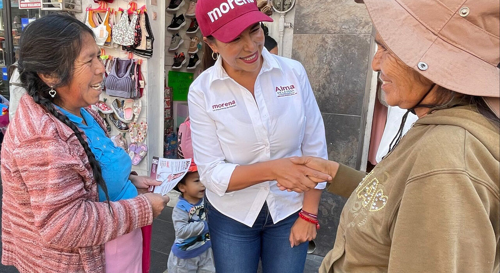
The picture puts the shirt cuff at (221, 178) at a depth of 139 cm.
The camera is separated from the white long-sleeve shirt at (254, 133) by 142 cm.
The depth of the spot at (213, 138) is 145 cm.
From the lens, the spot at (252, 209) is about 147 cm away.
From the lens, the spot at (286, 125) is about 143 cm away.
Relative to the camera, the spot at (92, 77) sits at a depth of 140 cm.
